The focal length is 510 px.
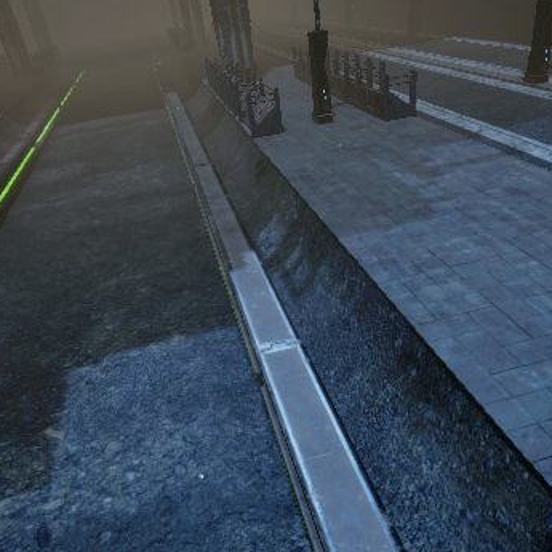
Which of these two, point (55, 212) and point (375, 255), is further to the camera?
point (55, 212)

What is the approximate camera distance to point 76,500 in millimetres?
6173

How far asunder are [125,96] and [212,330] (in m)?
29.5

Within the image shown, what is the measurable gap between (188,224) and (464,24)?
2414 cm

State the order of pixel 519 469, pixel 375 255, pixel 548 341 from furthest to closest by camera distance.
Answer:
pixel 375 255, pixel 548 341, pixel 519 469

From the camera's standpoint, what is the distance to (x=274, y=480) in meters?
6.04

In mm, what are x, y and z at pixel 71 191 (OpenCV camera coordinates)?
(-6886, -2717, 18063)

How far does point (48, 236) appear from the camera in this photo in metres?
14.6

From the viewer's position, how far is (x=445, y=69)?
74.6 feet

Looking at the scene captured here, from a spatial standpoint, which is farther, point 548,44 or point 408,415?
point 548,44

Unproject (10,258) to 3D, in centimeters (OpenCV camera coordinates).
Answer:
(-680, -36, 1351)

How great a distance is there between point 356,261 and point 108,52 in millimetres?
52164

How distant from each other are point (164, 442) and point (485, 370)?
14.1 ft

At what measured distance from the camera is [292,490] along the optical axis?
5.87 metres

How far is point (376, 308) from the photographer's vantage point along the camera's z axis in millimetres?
7685

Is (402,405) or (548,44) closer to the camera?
(402,405)

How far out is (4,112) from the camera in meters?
27.7

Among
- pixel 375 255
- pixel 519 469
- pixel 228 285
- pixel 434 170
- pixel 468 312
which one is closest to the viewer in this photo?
pixel 519 469

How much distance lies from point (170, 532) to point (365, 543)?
2.42 m

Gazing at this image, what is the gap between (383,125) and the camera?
16.0 m

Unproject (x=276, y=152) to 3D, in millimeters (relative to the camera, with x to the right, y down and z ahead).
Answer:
(22, -3300, 14883)

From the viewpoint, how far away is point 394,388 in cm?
661

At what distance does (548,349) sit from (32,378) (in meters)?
7.90
